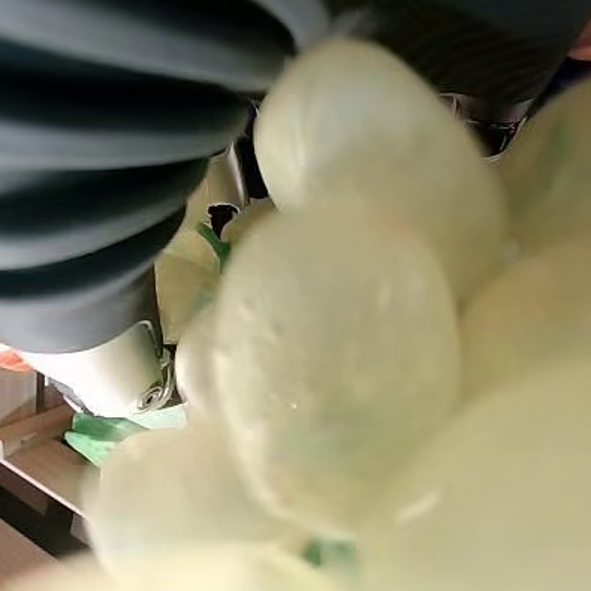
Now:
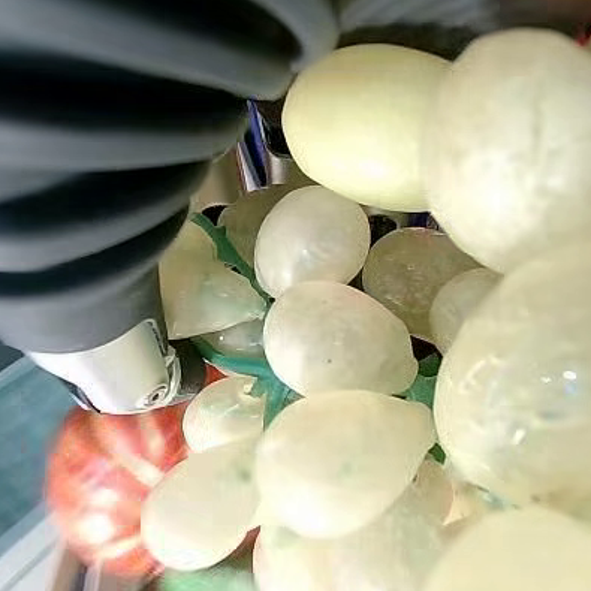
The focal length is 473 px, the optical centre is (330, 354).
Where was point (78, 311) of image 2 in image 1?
on the gripper
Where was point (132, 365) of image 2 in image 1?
on the gripper
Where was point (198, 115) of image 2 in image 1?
on the gripper
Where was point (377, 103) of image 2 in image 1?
out of view
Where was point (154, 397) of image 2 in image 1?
on the gripper
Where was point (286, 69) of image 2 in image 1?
on the gripper
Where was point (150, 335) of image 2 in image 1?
on the gripper
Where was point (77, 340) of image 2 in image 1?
on the gripper
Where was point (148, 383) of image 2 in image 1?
on the gripper
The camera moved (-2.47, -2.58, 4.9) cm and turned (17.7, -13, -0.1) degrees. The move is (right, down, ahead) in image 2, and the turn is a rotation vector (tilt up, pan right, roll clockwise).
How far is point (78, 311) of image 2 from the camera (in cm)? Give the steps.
Same point in image 1: it moves with the camera, so can't triangulate
Depth by eye ≈ 6.5 cm
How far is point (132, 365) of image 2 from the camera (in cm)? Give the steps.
Same point in image 1: it moves with the camera, so can't triangulate
Depth by eye ≈ 8.3 cm
